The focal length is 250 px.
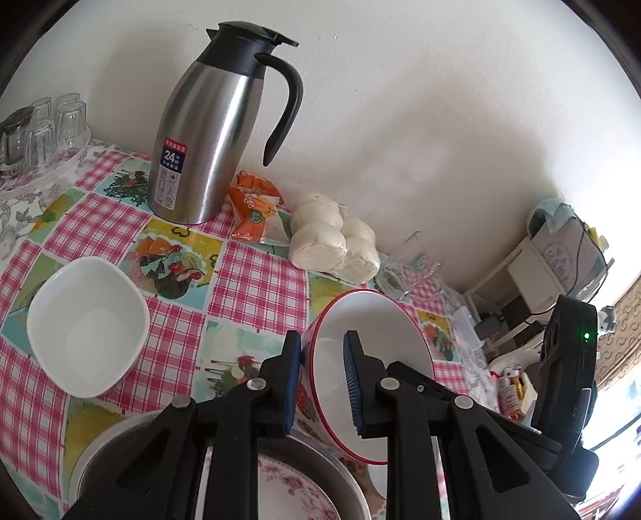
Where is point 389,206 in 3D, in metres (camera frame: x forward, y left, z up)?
(0.500, -0.150, 0.149)

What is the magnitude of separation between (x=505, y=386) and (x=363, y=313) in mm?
624

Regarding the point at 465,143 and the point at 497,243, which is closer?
the point at 465,143

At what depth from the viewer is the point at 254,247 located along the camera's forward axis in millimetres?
348

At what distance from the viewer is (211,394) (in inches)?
7.80

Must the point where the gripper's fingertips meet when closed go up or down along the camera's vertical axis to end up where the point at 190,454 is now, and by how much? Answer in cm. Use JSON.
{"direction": "down", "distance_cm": 1.6}

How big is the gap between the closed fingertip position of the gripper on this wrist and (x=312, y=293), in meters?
0.219

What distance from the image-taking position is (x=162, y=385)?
0.177 meters

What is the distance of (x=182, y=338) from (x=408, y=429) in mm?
230

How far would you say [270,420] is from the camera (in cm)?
6.5

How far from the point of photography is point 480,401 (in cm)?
40.1

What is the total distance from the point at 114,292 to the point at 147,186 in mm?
231

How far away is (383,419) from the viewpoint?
65 mm

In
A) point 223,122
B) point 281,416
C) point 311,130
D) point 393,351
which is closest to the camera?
point 281,416

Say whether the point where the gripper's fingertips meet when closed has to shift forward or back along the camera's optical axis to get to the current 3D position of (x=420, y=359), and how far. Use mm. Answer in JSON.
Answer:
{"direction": "forward", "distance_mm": 48}

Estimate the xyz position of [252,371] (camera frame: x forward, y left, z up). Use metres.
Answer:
(0.237, 0.069, -0.100)

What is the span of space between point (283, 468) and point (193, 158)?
31.8cm

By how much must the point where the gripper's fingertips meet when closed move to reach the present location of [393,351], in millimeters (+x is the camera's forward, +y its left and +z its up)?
(57, -60, -27)

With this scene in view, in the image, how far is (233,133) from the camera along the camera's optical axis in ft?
0.798

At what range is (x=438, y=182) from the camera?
0.457 m

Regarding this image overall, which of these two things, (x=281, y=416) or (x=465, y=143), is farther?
(x=465, y=143)

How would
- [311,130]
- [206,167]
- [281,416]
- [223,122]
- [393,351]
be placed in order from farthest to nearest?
[311,130], [206,167], [223,122], [393,351], [281,416]

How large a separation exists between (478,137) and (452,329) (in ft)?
1.427

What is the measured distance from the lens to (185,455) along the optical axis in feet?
0.151

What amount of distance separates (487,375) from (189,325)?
647 millimetres

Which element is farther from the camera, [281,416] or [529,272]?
[529,272]

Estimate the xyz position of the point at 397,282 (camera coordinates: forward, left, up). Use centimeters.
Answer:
(45.9, -15.1, -1.4)
